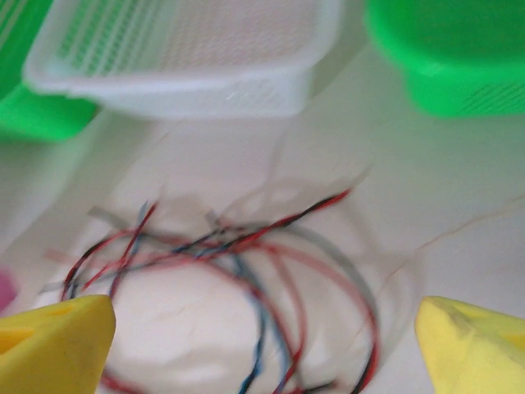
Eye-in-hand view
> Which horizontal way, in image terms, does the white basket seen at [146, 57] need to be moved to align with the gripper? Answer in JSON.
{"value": "right"}
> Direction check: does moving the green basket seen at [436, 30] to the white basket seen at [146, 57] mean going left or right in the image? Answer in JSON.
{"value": "left"}
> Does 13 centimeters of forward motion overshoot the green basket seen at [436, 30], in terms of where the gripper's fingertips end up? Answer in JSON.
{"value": false}
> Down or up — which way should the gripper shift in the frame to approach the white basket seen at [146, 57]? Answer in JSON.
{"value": "up"}
